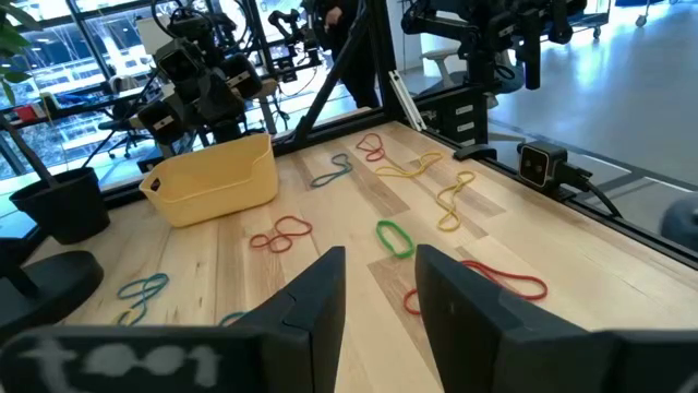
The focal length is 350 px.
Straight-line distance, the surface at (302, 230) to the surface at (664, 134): 2.79 meters.
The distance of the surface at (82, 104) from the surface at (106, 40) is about 0.64 meters.
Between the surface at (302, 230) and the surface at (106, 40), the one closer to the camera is the surface at (302, 230).
